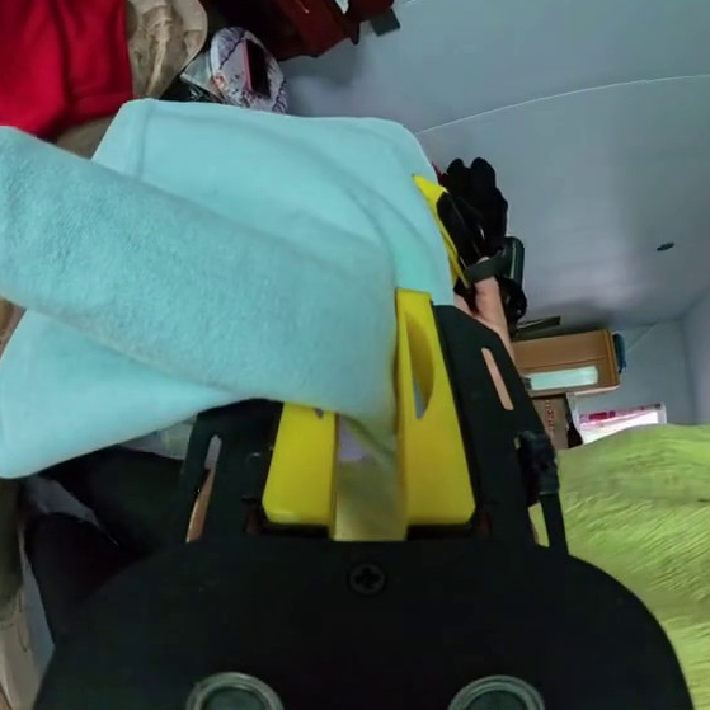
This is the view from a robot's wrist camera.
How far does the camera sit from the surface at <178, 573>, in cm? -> 5.0 centimetres
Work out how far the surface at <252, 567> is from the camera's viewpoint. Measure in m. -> 0.053 metres
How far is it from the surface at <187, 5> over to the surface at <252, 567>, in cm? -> 55.9 centimetres
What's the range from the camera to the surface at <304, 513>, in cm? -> 6.8 centimetres
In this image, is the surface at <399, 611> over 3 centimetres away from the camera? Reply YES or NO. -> YES
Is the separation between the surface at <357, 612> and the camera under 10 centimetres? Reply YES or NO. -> YES
